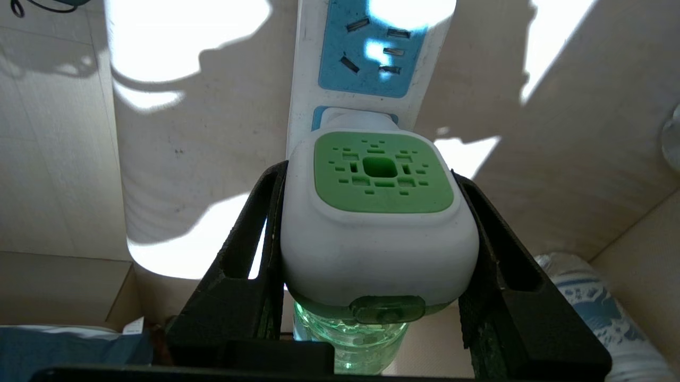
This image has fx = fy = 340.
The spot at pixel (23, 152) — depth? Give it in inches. 39.9 inches
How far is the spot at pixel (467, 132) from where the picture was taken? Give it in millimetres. 186 millimetres
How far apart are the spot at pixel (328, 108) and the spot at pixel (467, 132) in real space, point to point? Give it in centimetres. 8.6 centimetres
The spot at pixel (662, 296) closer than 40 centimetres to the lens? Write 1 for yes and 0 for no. 1
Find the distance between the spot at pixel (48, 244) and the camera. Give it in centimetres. 125.2 centimetres
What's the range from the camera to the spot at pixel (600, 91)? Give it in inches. 7.1 inches
